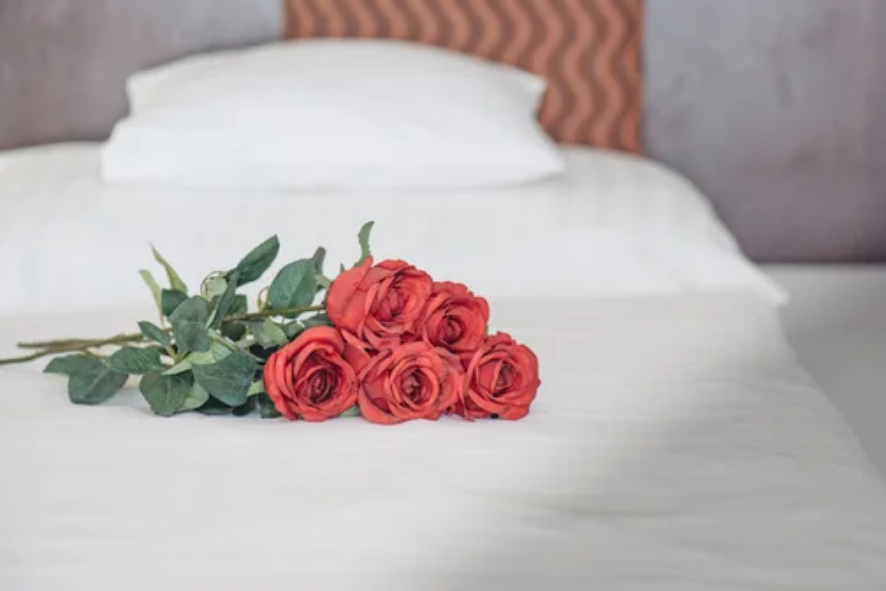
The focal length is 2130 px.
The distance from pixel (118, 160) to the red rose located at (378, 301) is 0.85 m.
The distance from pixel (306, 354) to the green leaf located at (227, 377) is 0.08 m.
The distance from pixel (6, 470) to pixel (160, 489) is 0.14 m.
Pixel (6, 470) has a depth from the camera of 1.69 m.
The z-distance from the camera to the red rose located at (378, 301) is 1.82 m.
